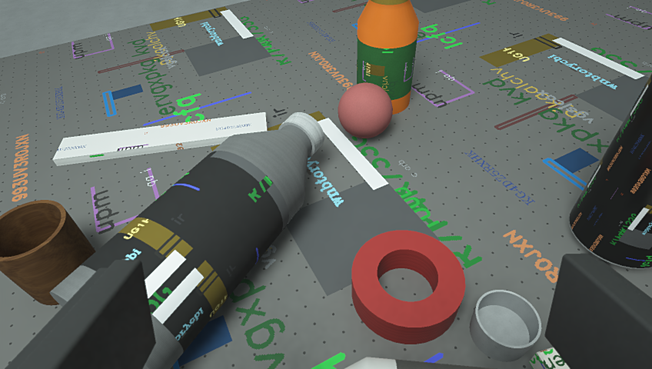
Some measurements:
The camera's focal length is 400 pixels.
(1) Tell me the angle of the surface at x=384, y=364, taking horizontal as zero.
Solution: 49°
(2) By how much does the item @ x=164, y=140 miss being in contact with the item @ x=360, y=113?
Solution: 6.0 centimeters
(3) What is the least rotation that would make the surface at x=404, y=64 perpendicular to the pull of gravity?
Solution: 90°
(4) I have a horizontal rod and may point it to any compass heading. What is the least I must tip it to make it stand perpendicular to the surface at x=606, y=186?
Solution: 0°
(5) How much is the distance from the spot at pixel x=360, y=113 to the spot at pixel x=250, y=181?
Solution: 11.7 centimeters
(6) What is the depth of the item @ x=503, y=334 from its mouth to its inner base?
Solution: 1.3 centimeters
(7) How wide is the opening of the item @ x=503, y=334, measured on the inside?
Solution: 2.8 centimeters
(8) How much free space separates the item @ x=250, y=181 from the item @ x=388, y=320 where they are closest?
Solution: 4.5 centimeters
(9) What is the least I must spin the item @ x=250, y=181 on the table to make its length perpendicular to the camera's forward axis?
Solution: 60°
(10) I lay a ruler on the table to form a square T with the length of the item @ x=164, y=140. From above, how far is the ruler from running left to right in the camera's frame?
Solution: 84°
